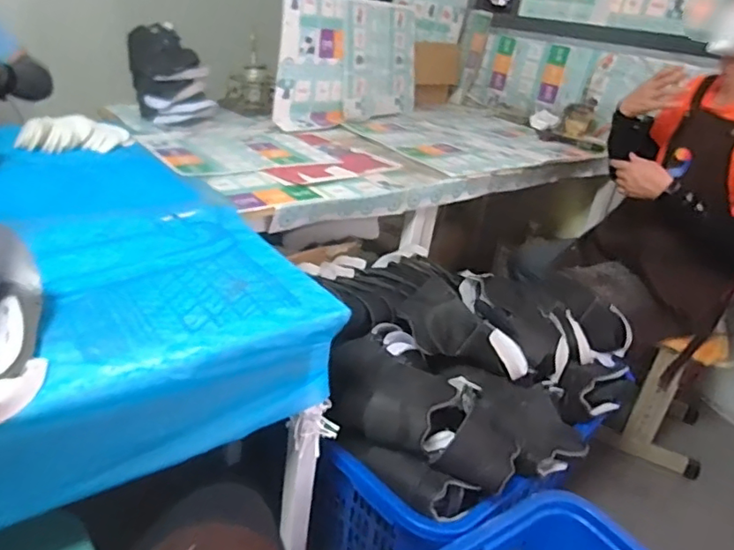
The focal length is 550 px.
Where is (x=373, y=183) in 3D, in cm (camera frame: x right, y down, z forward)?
(1.5, -23.1, 139.6)

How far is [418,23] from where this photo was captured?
2.267 metres

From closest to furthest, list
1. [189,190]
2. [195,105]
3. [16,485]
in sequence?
[16,485], [189,190], [195,105]

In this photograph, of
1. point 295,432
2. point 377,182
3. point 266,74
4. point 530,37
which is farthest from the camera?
point 530,37

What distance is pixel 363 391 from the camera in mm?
1009

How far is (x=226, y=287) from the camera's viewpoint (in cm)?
83.9

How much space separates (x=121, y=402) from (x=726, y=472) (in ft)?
6.188

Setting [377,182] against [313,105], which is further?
[313,105]

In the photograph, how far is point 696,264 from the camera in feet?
4.941

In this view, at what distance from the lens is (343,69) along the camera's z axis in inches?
74.47

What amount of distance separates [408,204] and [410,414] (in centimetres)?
63.5

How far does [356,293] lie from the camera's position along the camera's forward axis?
1.212 m

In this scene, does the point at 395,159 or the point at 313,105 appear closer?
the point at 395,159

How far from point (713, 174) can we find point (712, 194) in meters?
0.051

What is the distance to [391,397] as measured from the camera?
99.9cm

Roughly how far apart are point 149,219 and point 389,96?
1391mm

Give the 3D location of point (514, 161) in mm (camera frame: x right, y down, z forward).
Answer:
(437, -339, 1679)

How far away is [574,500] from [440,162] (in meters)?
0.955

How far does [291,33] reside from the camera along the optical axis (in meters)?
1.674

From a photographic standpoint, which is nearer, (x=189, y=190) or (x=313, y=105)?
(x=189, y=190)

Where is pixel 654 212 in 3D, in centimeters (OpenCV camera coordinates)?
(76.6, -16.7, 153.7)

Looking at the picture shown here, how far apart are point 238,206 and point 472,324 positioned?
54.5 centimetres

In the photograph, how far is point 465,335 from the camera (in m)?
1.162
